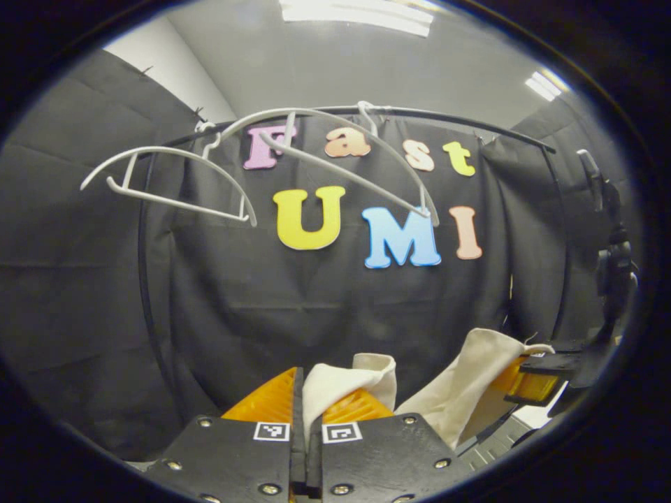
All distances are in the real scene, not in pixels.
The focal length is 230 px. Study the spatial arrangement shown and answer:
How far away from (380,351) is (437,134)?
4.225 feet

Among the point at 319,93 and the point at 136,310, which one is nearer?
the point at 136,310

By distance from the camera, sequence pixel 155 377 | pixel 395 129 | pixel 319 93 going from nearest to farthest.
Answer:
pixel 155 377
pixel 395 129
pixel 319 93

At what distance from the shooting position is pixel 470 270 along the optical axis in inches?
33.66

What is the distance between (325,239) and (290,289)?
10.52 inches

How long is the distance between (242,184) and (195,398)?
123.1 centimetres

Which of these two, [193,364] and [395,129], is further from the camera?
[395,129]

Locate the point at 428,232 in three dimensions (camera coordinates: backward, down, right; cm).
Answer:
(-90.7, -9.0, 40.2)

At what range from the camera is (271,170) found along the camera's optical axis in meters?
0.990

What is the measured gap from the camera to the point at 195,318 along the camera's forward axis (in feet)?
2.607

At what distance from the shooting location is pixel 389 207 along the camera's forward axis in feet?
3.080

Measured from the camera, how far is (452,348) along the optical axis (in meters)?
0.784

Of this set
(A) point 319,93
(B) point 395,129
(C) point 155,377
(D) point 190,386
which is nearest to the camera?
(C) point 155,377

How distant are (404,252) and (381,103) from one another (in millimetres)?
2190

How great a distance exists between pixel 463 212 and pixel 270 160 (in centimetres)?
97.5

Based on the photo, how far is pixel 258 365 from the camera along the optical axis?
781mm

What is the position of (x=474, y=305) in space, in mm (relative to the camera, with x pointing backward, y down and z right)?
(-817, 261, 619)

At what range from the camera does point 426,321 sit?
821 millimetres

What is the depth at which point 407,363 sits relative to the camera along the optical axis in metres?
0.785

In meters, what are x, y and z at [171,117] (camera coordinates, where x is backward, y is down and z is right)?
(-0.770, -0.866, -0.870)

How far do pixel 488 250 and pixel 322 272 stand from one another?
2.546ft

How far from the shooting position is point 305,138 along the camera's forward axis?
1.056 metres
